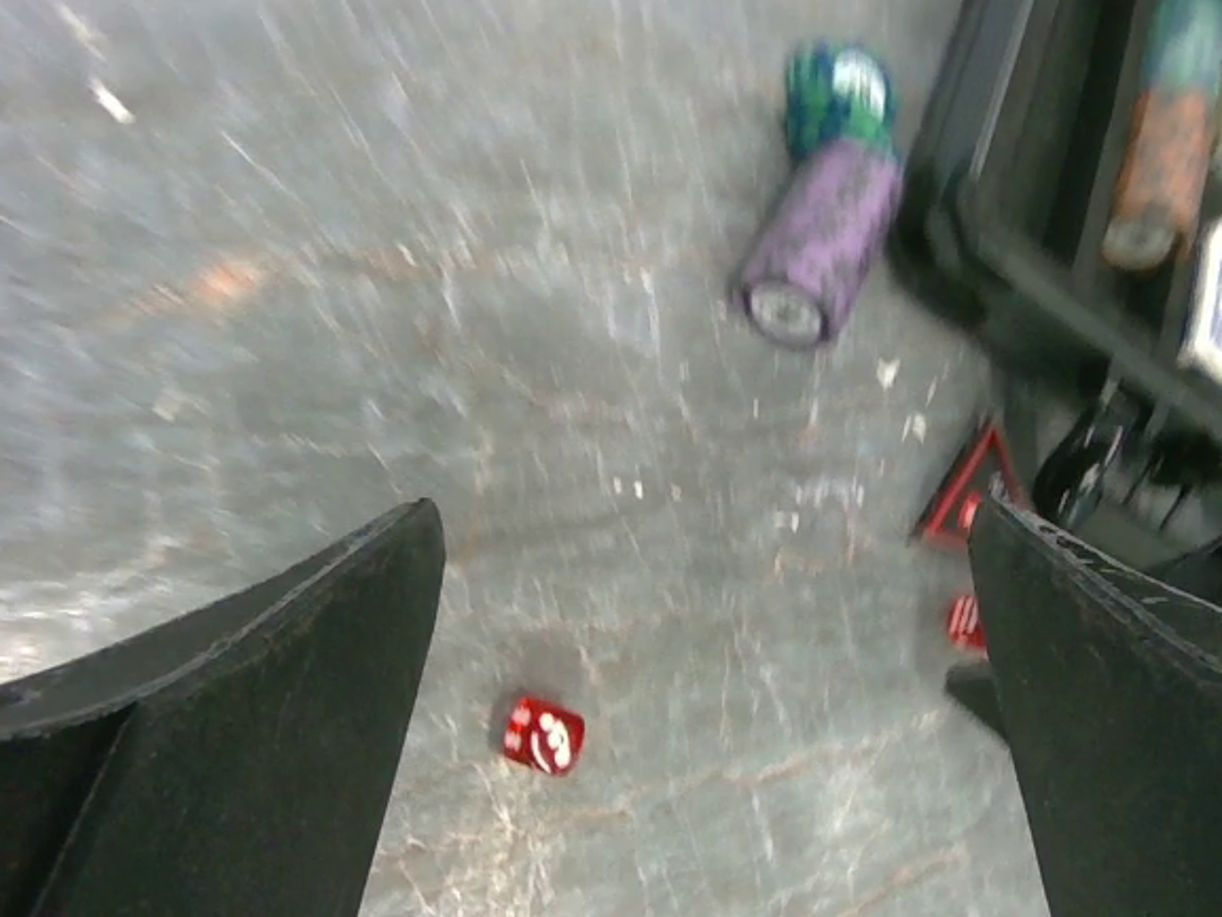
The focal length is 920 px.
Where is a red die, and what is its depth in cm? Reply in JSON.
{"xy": [543, 735], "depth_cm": 25.2}
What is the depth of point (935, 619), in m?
0.348
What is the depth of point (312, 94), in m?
0.275
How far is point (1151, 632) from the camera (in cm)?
9.1
